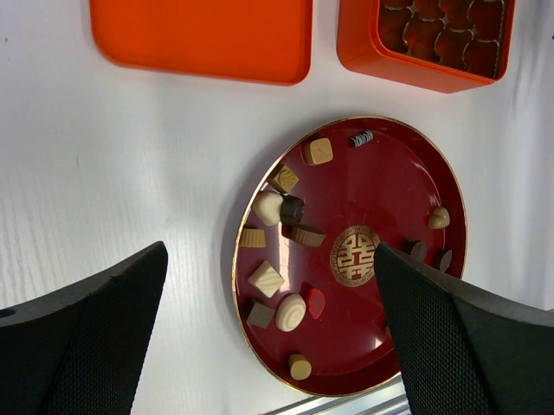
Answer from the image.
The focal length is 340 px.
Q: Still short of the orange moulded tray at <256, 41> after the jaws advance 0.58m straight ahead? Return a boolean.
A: False
